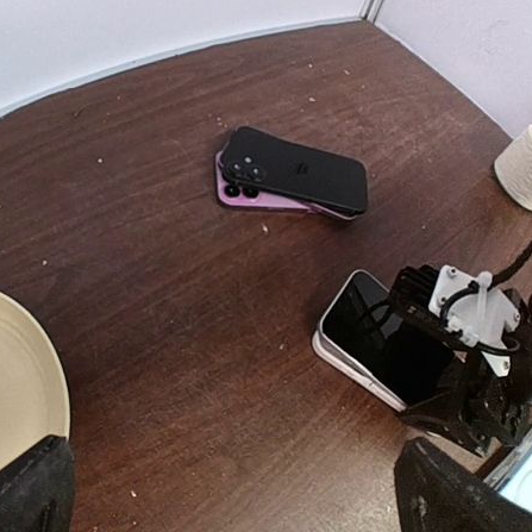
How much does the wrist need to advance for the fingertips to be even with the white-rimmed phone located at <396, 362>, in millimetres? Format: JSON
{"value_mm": 179}
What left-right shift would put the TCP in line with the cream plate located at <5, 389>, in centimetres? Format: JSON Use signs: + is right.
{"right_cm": -17.1}
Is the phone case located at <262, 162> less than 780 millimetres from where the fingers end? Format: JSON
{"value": true}
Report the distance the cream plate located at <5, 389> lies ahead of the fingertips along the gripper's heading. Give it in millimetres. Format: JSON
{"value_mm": 128}
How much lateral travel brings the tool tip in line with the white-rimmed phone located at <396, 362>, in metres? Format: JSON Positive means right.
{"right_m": 0.132}
